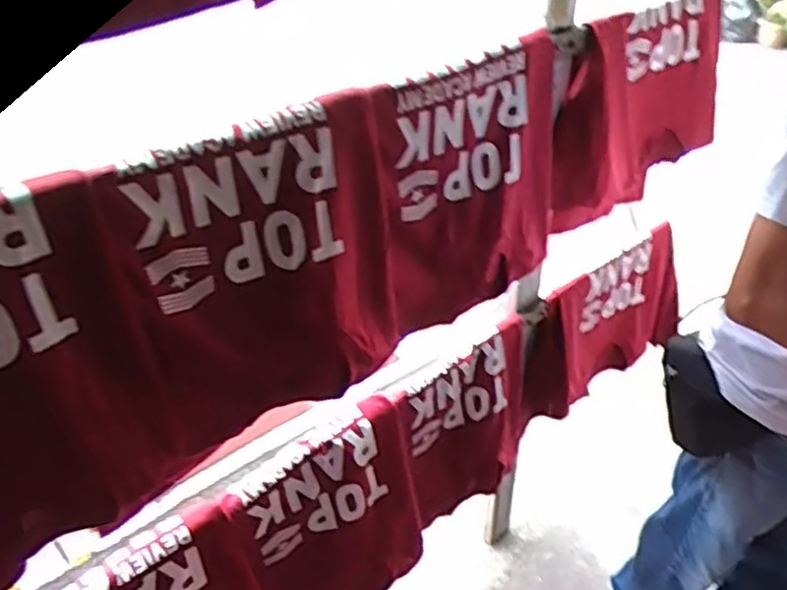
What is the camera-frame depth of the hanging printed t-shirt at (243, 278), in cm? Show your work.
Opposite edges: (101, 203), (393, 104)
True size across the view ≈ 35.7 cm
Size in pixels = √((393 - 101)² + (203 - 104)²) = 308 px
Focal length ≈ 690 px
Distance from the camera = focal length × true size / size in pixels = 690 × 35.7 / 308 = 80.0 cm
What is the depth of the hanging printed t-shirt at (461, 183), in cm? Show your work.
Opposite edges: (542, 30), (402, 335)
True size across the view ≈ 48.1 cm
Size in pixels = √((542 - 402)² + (335 - 30)²) = 336 px
Distance from the camera = focal length × true size / size in pixels = 690 × 48.1 / 336 = 98.8 cm
